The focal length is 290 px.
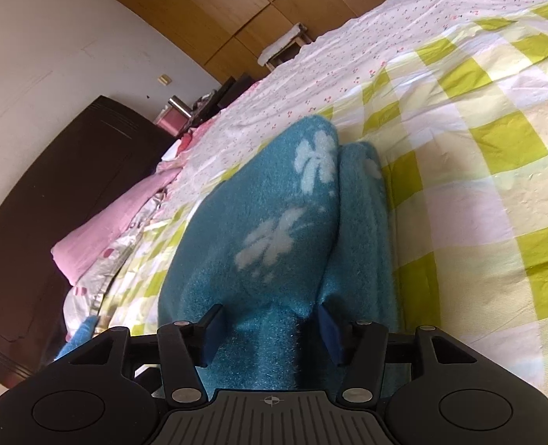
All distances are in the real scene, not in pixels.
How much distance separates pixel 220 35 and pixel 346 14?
0.972 metres

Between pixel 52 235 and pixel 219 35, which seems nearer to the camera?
pixel 52 235

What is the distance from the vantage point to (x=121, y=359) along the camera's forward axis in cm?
6.2

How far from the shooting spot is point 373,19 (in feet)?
1.913

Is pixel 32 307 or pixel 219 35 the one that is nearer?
pixel 32 307

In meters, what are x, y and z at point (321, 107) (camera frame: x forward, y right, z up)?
(0.473, 0.082, 0.200)

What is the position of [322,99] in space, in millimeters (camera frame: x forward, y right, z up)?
(493, 87, 225)

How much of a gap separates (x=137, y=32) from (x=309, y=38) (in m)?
1.367

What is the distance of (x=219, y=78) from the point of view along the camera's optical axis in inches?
89.58

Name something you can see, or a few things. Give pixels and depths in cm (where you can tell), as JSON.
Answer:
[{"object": "garment", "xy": [265, 236]}, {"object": "pink pillow", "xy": [116, 220], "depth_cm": 101.3}]

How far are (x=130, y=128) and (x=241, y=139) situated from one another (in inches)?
42.74

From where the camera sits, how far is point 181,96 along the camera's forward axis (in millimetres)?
1969

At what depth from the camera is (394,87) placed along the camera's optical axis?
1.065 ft

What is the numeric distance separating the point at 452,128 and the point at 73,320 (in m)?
1.067

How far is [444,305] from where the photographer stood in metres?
0.140

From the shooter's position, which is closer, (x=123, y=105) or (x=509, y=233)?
(x=509, y=233)

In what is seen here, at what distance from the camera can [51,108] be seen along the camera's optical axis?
122.6cm

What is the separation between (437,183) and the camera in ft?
0.631
